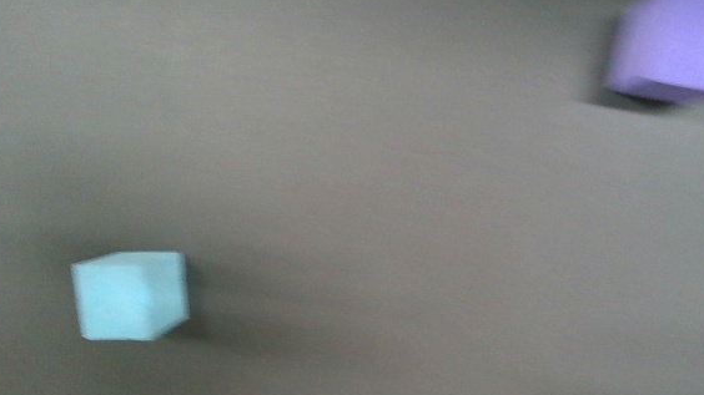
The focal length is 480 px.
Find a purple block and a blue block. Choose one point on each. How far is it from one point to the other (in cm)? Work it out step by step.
Purple block: at (692, 42), depth ≈ 31.7 cm
Blue block: at (127, 293), depth ≈ 35.9 cm
Gap across the image ≈ 43.1 cm
Depth gap = 35.9 - 31.7 = 4.2 cm
Straight-line distance = √(gap across the image² + depth gap²) = √(43.1² + 4.2²) = 43.3 cm
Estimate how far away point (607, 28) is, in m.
0.368
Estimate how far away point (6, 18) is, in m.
0.403
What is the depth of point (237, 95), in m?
0.400
